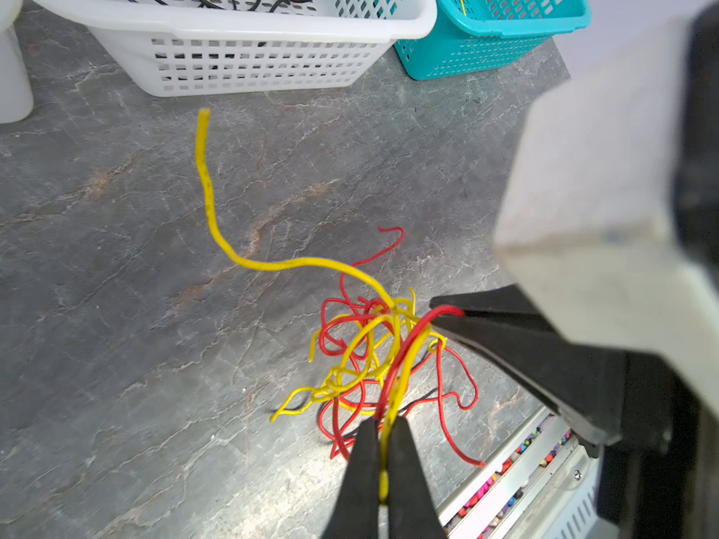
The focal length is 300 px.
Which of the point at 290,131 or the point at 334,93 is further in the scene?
the point at 334,93

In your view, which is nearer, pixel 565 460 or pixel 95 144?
pixel 95 144

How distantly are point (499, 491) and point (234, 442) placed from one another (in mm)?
258

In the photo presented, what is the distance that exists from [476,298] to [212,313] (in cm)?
20.1

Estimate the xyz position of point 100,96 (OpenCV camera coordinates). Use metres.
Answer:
(-0.201, -0.126, 0.247)

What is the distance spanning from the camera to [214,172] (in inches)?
10.41

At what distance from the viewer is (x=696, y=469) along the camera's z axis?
0.071 metres

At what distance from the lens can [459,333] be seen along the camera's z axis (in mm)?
121

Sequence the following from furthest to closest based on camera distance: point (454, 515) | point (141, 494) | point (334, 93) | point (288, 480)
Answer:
point (334, 93)
point (454, 515)
point (288, 480)
point (141, 494)

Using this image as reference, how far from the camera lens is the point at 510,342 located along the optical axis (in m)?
0.102

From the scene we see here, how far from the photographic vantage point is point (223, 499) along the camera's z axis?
22.1cm

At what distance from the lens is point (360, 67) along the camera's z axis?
28.6cm

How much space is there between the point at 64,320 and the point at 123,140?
0.130 m

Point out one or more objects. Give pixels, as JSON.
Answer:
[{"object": "yellow strand", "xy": [383, 481]}]

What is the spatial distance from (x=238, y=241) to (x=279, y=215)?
1.60 inches

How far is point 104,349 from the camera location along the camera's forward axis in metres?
0.216

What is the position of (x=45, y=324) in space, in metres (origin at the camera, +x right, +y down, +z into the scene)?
(-0.202, 0.033, 0.209)

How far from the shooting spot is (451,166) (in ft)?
1.190
